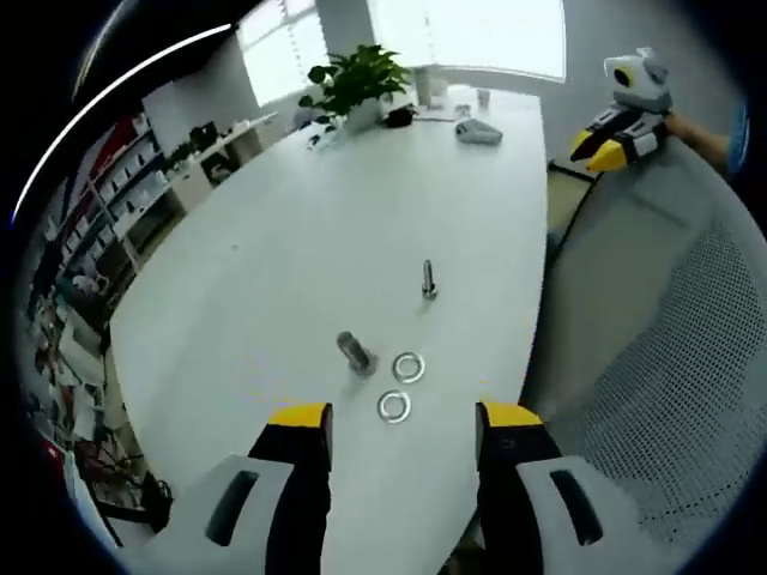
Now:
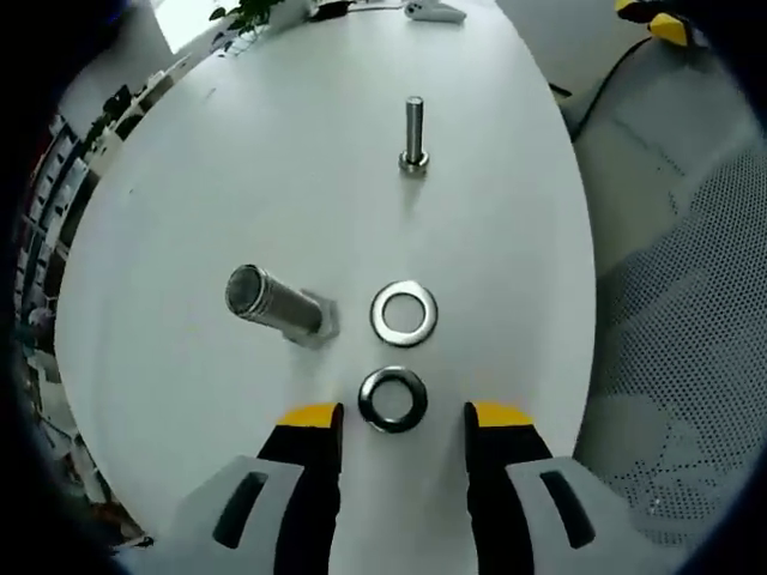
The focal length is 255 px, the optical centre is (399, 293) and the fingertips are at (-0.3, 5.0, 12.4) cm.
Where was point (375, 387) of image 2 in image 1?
[386, 402]
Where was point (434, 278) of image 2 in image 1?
[432, 356]
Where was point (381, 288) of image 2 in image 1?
[400, 354]
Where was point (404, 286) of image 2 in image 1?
[413, 356]
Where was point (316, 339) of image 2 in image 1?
[364, 373]
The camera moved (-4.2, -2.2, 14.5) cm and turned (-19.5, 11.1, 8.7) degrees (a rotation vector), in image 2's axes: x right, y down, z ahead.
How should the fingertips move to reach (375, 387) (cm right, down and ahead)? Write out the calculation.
Same point in image 1: (386, 402)
Lens distortion: too large to triangulate
Depth by eye ≈ 13.1 cm
Right of the camera ≈ -1.3 cm
Down from the camera ≈ 5.1 cm
Offset = (right, down, depth) - fingertips = (-1.3, 5.1, 13.1) - (-0.3, 5.0, 12.4) = (-1.0, 0.1, 0.7) cm
If I closed now, would that point be between the fingertips? maybe
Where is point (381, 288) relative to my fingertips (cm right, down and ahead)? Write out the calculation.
Same point in image 1: (400, 354)
Lens distortion: small
Corrected for the turn = (400, 354) rotated by (19.5, -11.1, -8.7) degrees = (353, 269)
Disparity in x = 353 - 381 = -28 px
Pixels from centre = 353 - 399 = -46 px
Depth = (focal length * move right - pixels from centre * move ahead) / disparity = (255 * (-4.2) - (-46) * 14.5) / (-28) = (-1071 - (-667)) / (-28) = -404 / (-28) = 14.4 cm
Right of the camera = (x - centre x) * depth / focal length = (381 - 399) * 14.4 / 255 = -1.0 cm
Down from the camera = (y - centre y) * depth / focal length = (288 - 293) * 14.4 / 255 = -0.3 cm
Offset = (right, down, depth) - fingertips = (-1.0, -0.3, 14.4) - (-0.3, 5.0, 12.4) = (-0.7, -5.3, 2.0) cm
If I closed now, would that point be between the fingertips? no
